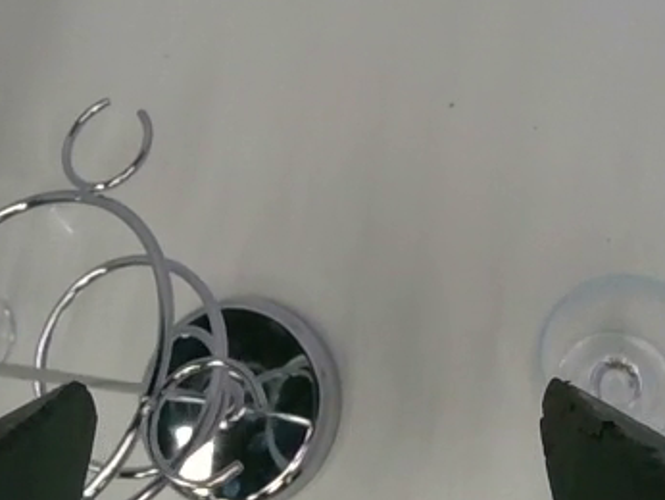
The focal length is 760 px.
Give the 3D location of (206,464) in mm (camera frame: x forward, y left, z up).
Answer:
(504, 85, -146)

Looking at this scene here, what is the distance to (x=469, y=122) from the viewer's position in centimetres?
52.9

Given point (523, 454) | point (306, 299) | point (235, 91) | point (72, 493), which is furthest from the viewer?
point (235, 91)

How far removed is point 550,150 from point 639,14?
0.362 feet

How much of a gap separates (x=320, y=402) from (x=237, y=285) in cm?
11.3

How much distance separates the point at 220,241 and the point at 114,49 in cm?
21.1

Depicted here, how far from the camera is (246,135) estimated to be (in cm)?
58.4

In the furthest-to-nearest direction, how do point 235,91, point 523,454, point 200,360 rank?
point 235,91 → point 200,360 → point 523,454

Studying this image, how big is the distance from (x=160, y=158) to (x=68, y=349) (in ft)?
0.544

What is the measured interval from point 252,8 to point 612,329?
0.372m

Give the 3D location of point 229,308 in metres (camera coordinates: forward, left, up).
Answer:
(0.529, 0.072, -0.042)

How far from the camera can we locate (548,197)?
1.630ft

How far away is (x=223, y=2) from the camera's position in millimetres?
626

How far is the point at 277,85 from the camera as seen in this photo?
588mm

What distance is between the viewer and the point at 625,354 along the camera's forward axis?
0.455 m

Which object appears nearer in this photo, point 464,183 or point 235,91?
point 464,183

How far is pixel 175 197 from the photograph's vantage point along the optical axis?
58.9cm

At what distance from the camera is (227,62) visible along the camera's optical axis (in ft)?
1.996

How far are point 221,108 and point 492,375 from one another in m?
0.295

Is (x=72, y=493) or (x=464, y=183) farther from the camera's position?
(x=464, y=183)

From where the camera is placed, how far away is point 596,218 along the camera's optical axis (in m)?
0.483

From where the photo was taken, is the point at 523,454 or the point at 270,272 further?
the point at 270,272

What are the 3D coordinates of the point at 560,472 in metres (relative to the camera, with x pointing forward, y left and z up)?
(0.135, -0.042, -0.041)
